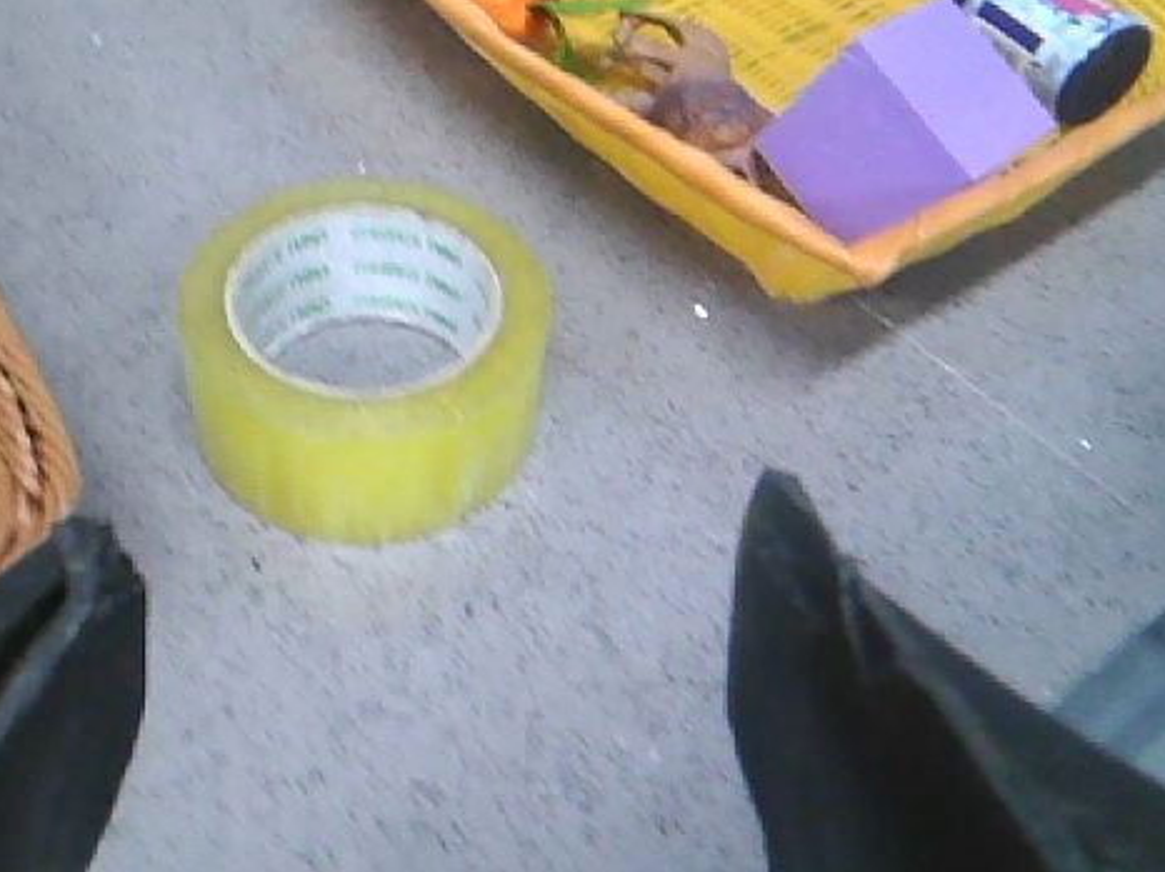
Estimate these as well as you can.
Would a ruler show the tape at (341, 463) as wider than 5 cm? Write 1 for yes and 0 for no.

1

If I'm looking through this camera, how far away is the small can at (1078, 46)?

48.5 cm

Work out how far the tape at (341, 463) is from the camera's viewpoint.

33.4 cm

